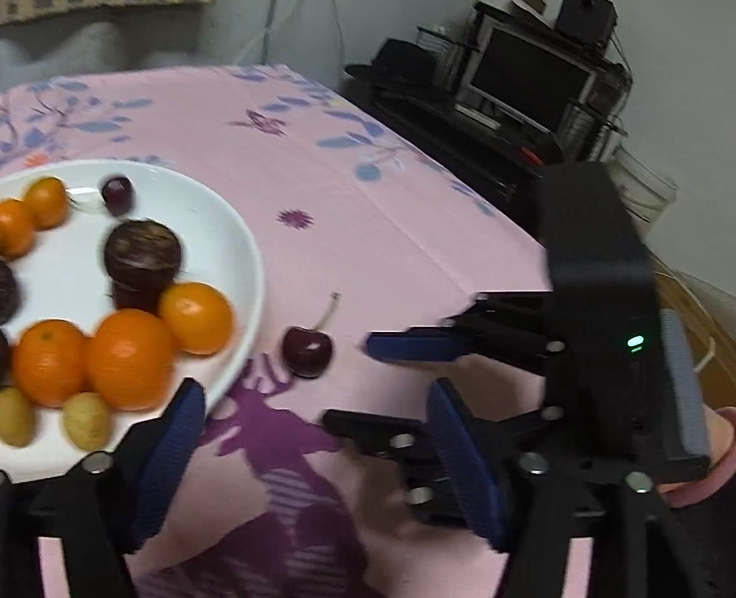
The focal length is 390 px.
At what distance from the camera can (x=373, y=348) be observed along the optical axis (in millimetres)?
224

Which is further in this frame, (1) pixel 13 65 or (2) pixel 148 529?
(1) pixel 13 65

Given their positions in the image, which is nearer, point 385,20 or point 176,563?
point 176,563

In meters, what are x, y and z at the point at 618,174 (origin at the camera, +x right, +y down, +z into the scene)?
(0.821, -0.384, 1.036)

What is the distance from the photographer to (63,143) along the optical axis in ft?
0.92

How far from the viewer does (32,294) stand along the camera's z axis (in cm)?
17.5

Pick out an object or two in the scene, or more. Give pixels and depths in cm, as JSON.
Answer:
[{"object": "table", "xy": [385, 224], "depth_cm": 33.2}]

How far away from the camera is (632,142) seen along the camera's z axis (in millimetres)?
1008

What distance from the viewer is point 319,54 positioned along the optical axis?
107.6 cm

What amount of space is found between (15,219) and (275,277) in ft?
0.59

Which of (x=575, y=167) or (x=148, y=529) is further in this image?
(x=575, y=167)

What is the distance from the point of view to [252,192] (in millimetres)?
316

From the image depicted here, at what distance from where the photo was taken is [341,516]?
0.16 metres

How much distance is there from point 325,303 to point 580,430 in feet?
0.57

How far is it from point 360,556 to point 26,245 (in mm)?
263

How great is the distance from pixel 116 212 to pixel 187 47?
0.87 meters

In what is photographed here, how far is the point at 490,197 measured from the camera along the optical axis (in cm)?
96.7

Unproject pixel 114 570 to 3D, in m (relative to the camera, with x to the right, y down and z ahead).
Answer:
(-0.036, 0.042, 0.040)
